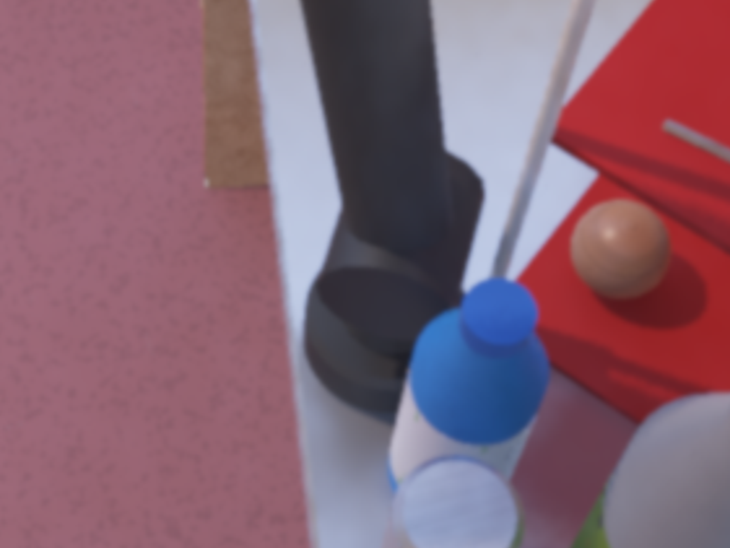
Seen from the camera, the bottle near (x=705, y=520) lies at a depth of 56.0 cm.
Point (x=9, y=162) and the ball near (x=622, y=250) differ in depth, and the closer of them is the ball near (x=622, y=250).
In this image, the depth of point (x=609, y=232) is roughly 79.7 cm.
Between point (x=432, y=144) and point (x=624, y=170), the distance is 8.5 cm.
